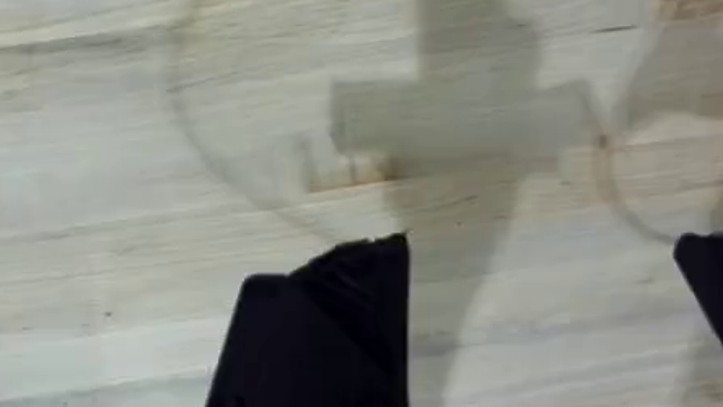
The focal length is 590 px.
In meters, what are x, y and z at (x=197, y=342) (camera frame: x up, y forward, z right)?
(-0.116, 0.506, -0.135)

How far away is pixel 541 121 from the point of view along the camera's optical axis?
17.82 inches

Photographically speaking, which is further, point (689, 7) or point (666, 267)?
point (666, 267)

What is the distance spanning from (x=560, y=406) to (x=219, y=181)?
14.04 inches

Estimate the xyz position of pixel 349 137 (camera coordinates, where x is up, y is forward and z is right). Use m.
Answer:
(0.051, 0.458, -0.009)

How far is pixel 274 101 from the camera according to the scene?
45.2cm

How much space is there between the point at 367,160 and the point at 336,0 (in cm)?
11.9

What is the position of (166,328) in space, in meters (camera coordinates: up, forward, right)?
(-0.103, 0.503, -0.159)

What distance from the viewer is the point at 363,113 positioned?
1.486 ft

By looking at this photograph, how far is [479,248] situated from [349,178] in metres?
0.12

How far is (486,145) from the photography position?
0.46 m

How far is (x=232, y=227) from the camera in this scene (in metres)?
0.48

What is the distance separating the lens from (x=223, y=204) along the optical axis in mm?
474

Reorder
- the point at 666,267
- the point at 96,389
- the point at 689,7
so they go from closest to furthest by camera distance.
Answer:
the point at 689,7
the point at 666,267
the point at 96,389

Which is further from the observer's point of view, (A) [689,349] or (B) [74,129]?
(A) [689,349]

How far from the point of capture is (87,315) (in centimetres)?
50.0

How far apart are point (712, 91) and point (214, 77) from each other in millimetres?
383

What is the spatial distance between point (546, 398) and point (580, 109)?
0.844ft

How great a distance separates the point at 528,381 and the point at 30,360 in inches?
16.57

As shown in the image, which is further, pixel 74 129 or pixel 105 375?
pixel 105 375

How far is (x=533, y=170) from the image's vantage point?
1.519ft

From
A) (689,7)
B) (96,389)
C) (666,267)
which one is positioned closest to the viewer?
(689,7)

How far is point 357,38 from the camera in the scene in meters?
0.44
